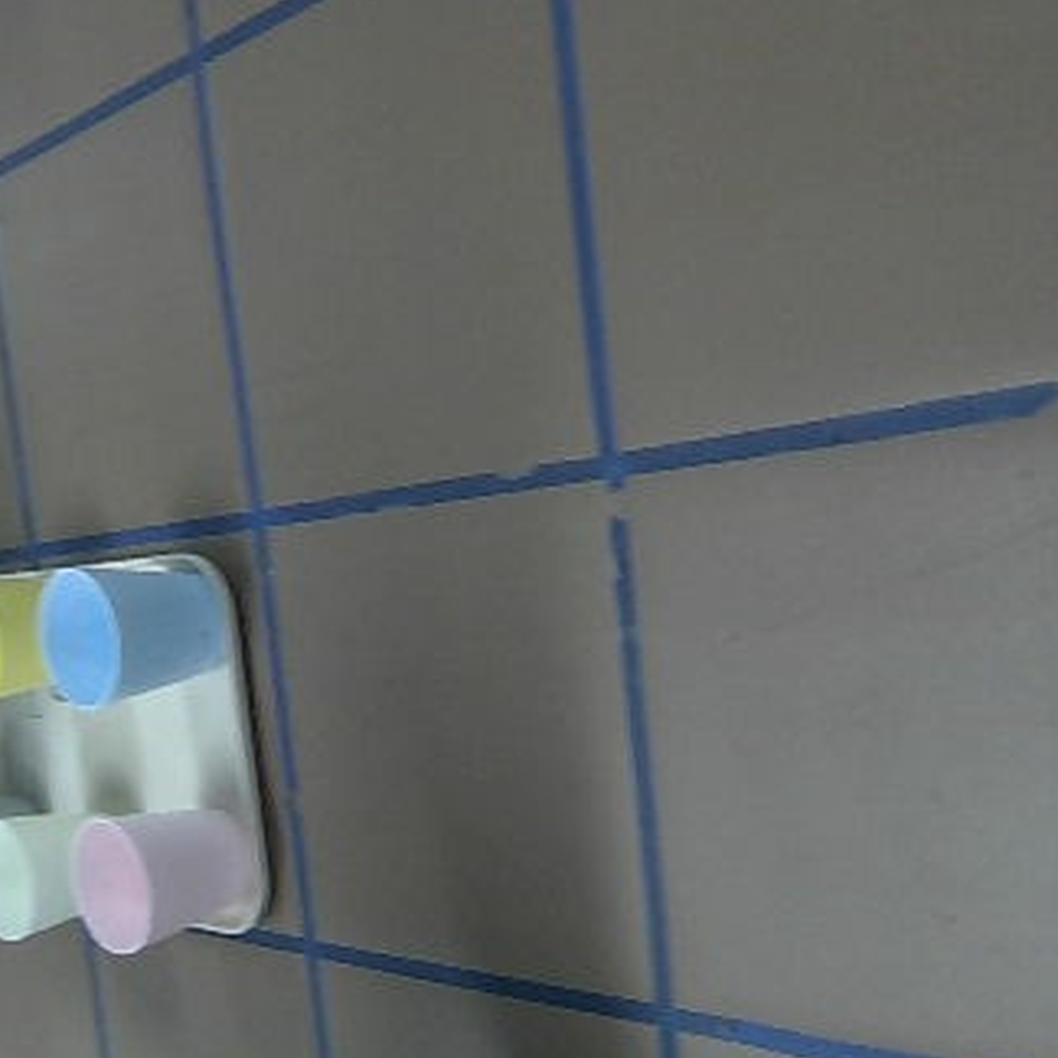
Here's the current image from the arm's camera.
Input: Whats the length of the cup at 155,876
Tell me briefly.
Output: The real-world length of the cup at 155,876 comes to approximately 10.6 cm.
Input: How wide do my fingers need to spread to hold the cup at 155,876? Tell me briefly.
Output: The real width of the cup at 155,876 is roughly 6.7 cm.
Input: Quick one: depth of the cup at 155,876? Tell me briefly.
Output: The distance from the camera to the cup at 155,876 is 81.6 cm.
